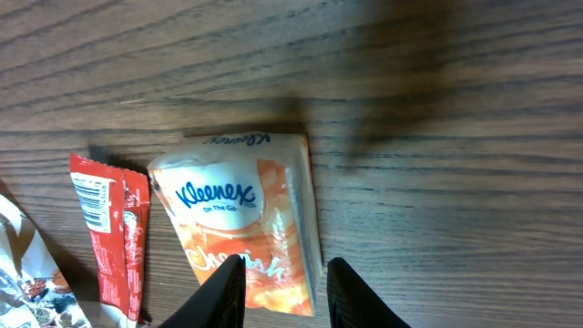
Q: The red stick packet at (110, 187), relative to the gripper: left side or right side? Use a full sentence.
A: The side of the gripper that the red stick packet at (110, 187) is on is the left.
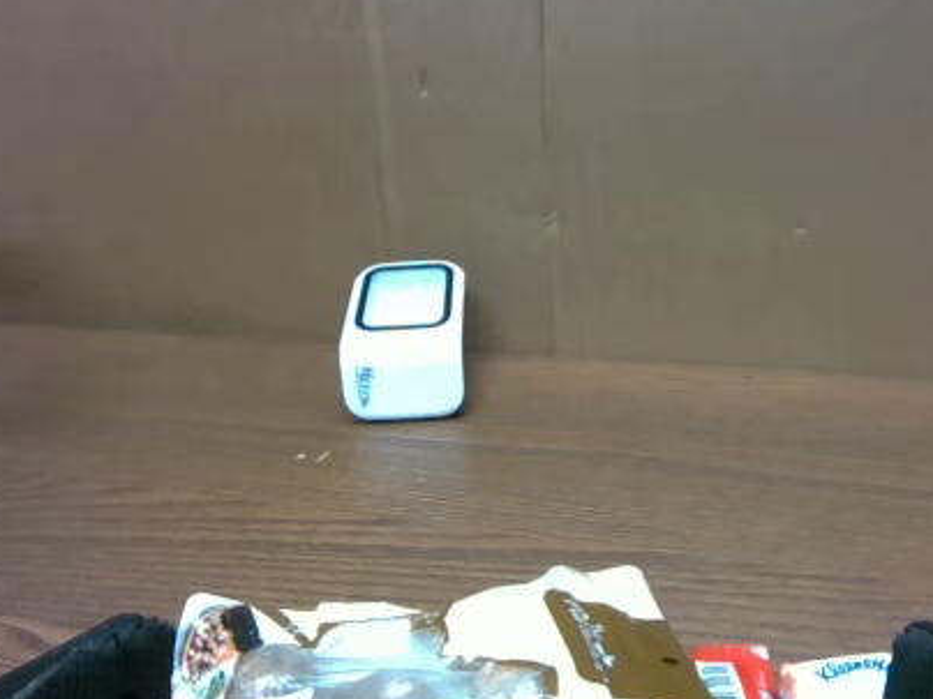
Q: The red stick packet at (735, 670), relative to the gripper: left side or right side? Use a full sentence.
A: The side of the gripper that the red stick packet at (735, 670) is on is the right.
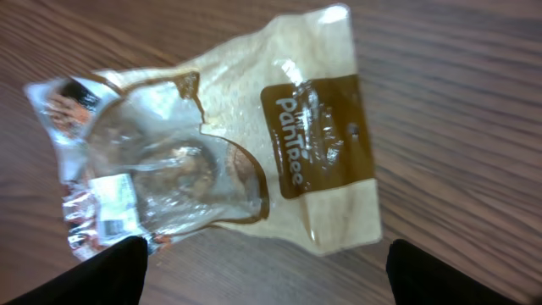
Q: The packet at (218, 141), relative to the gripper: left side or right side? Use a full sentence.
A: The side of the gripper that the packet at (218, 141) is on is the left.
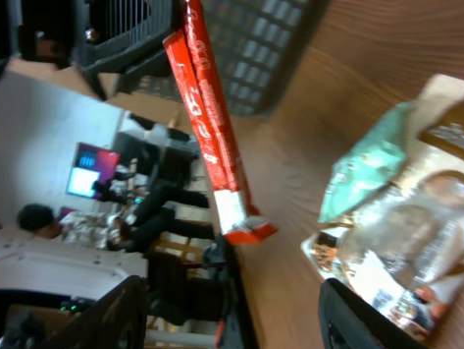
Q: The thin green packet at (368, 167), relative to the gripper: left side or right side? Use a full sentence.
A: The side of the gripper that the thin green packet at (368, 167) is on is the right.
